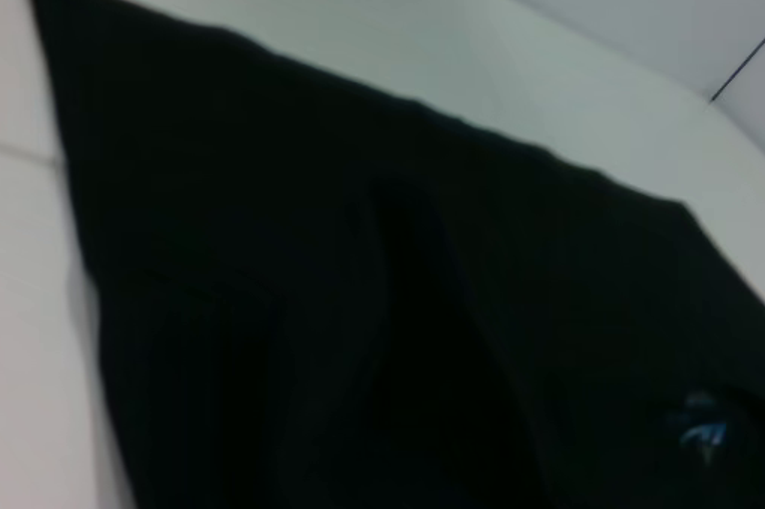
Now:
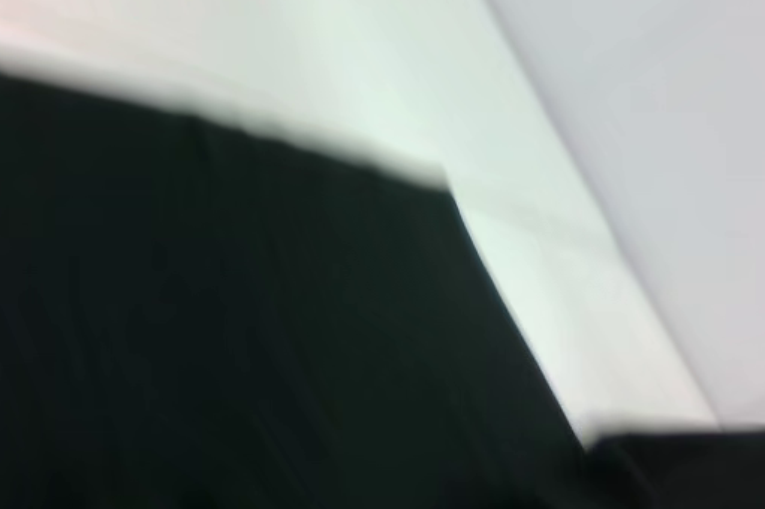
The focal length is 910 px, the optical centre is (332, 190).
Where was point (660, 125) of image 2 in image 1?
out of view
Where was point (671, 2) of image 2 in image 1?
out of view
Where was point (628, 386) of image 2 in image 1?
out of view
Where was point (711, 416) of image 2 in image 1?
out of view
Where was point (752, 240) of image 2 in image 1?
out of view
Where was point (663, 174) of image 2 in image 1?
out of view
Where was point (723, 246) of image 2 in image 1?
out of view
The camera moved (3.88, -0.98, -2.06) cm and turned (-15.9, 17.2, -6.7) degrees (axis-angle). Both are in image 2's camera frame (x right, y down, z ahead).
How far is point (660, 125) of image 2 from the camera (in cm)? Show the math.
Match in image 1: out of view, so can't triangulate
Depth ≈ 102.1 cm
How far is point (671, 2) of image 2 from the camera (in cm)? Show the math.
Match in image 1: out of view, so can't triangulate
Depth ≈ 103.1 cm
